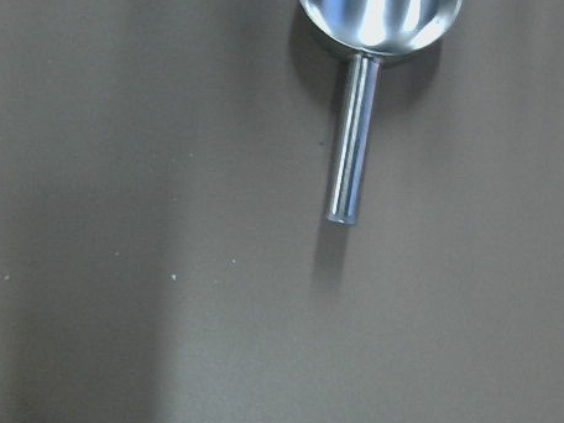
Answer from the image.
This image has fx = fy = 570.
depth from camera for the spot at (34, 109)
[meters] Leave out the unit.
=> 0.348
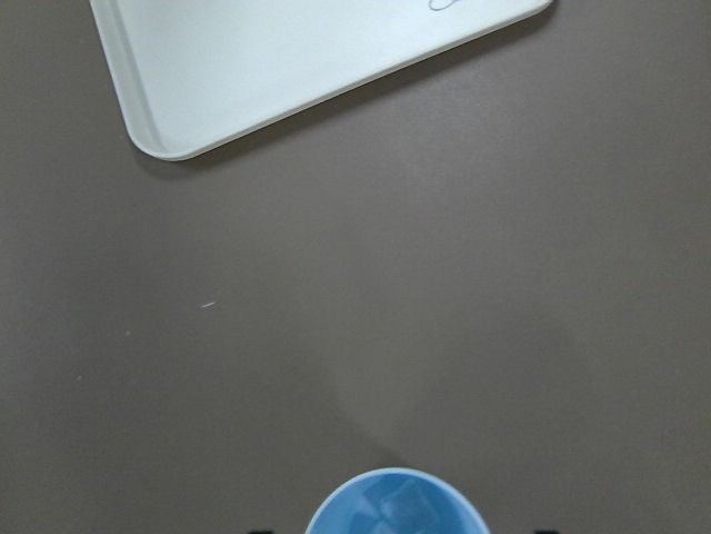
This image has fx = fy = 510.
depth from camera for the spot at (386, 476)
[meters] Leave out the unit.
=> 0.212
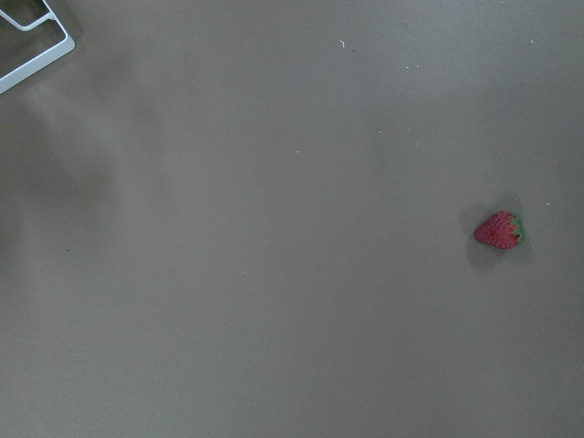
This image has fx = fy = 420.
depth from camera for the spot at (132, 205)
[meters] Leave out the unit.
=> 0.344
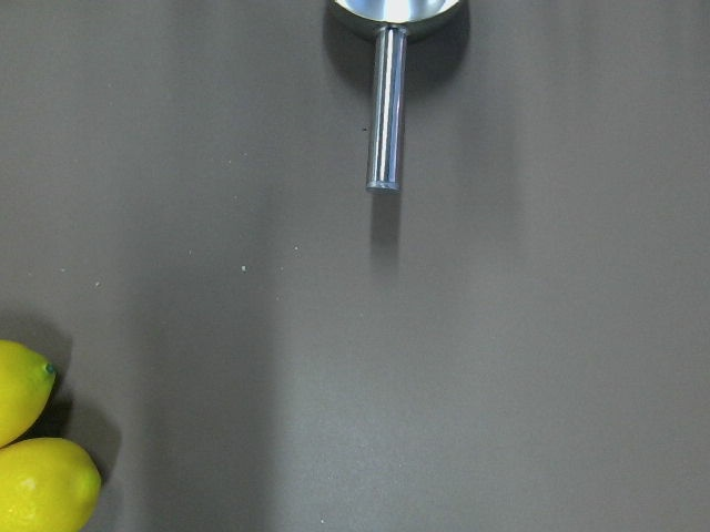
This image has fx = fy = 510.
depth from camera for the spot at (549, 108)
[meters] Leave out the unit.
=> 0.335
